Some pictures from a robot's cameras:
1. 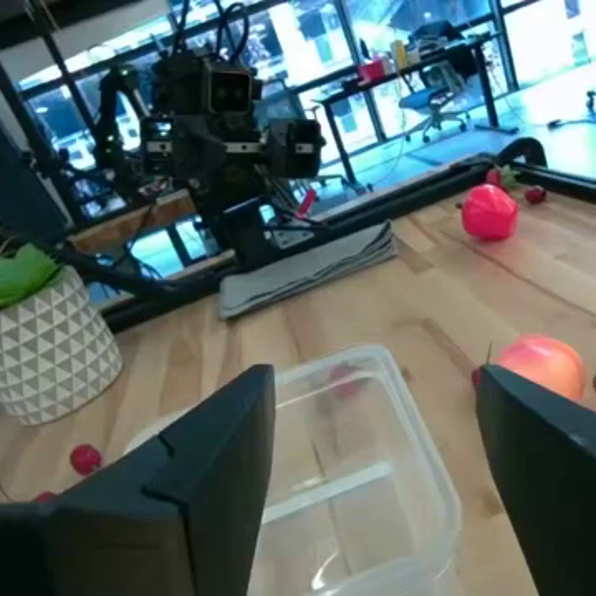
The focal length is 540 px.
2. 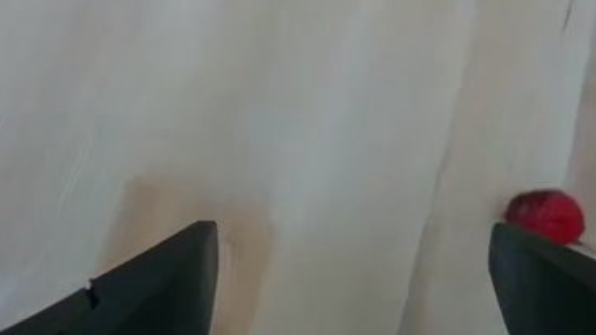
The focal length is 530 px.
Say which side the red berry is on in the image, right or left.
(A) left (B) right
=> B
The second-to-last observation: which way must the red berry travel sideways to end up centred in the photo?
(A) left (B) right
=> B
